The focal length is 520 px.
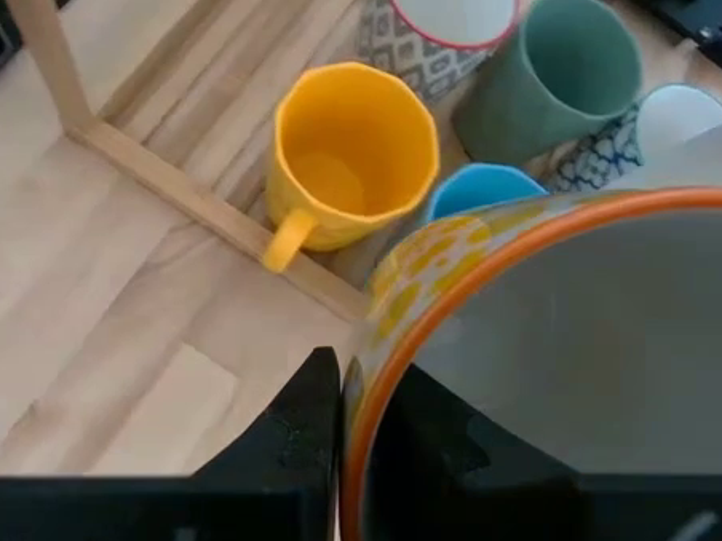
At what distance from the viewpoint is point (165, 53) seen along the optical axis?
0.336m

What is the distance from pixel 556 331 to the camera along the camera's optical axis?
0.439 feet

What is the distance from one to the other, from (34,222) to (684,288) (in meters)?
0.321

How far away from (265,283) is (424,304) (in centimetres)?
26.6

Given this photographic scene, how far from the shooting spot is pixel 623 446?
13.1 cm

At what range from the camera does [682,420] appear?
0.412 feet

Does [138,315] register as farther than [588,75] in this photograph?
No

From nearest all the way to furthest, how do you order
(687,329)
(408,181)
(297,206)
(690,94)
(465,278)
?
(465,278) → (687,329) → (297,206) → (408,181) → (690,94)

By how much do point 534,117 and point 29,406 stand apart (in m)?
0.346

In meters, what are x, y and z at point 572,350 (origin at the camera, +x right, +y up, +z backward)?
(0.052, -0.020, -0.134)

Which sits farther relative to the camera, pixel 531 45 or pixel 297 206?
pixel 531 45

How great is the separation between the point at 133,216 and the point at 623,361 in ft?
0.927

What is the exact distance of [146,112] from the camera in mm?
331

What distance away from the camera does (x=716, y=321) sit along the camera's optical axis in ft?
0.386

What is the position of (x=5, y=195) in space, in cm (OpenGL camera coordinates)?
(-21.4, 4.6, -29.1)

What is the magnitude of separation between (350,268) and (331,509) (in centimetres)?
28.7

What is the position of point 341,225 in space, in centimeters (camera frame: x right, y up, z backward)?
(-1.1, 2.3, -27.0)

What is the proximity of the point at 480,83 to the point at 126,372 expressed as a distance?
0.298 metres

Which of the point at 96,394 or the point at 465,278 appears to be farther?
the point at 96,394

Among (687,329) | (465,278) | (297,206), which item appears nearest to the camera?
(465,278)

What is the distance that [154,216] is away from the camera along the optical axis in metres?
0.319

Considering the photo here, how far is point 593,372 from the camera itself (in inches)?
5.29

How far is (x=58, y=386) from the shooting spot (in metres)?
0.280
